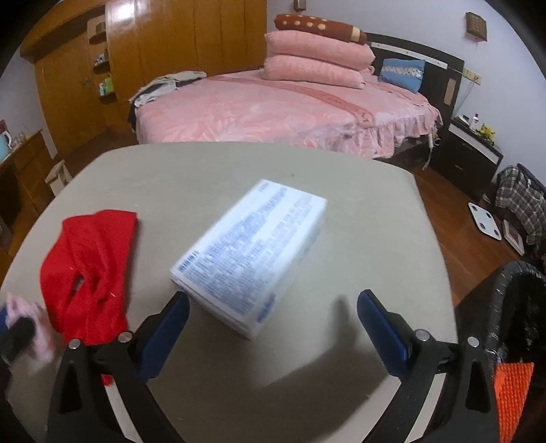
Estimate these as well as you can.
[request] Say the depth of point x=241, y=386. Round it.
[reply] About 9 cm from the camera.
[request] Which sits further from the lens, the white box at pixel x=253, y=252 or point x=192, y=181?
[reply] Probably point x=192, y=181.
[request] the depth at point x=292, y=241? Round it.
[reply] Approximately 12 cm.
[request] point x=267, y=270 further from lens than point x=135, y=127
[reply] No
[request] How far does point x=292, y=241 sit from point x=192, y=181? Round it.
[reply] approx 15 cm
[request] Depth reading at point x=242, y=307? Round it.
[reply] I'd say 10 cm.
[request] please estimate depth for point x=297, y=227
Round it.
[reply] 13 cm, roughly.
